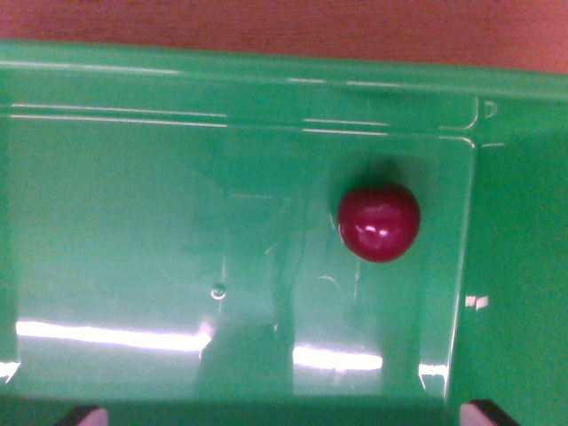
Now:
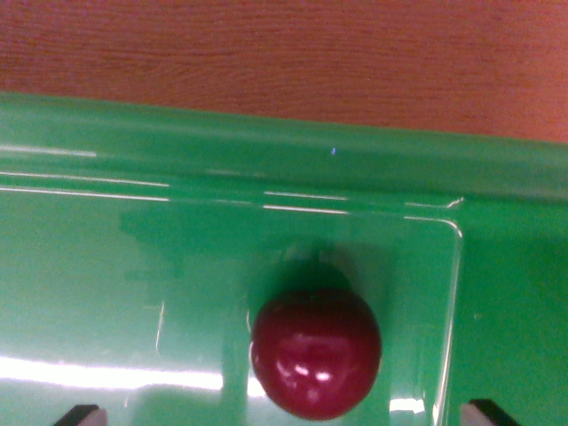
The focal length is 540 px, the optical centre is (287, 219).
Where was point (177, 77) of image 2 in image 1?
[283, 48]
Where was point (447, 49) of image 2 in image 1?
[463, 19]
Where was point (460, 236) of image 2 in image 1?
[473, 148]
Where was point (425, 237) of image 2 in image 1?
[450, 149]
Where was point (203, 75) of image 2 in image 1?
[300, 46]
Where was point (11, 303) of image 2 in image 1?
[184, 198]
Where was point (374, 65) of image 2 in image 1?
[413, 32]
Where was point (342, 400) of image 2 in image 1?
[396, 247]
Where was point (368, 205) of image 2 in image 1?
[410, 128]
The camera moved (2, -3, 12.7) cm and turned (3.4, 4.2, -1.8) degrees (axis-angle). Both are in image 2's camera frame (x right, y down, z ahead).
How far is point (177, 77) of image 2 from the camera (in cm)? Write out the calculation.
In image 1: (283, 48)
Lens distortion: small
Without the rotation = (283, 48) rotated by (-3.4, -4.2, 1.8) degrees = (249, 82)
Disparity in x = 249 - 177 = 72 px
Pixels from centre = 249 - 287 = -38 px
Depth = (focal length * move right - pixels from centre * move ahead) / disparity = (540 * 2 - (-38) * 12.7) / 72 = (1080 - (-482.6)) / 72 = 1562.6 / 72 = 21.7 cm
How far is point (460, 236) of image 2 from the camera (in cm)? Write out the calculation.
In image 1: (473, 148)
Lens distortion: small
Without the rotation = (473, 148) rotated by (-3.4, -4.2, 1.8) degrees = (430, 187)
Disparity in y = 187 - 236 = -49 px
Pixels from centre = 187 - 219 = -32 px
Depth = (focal length * move down - pixels from centre * move ahead) / disparity = (540 * (-3) - (-32) * 12.7) / (-49) = (-1620 - (-406.4)) / (-49) = -1213.6 / (-49) = 24.8 cm
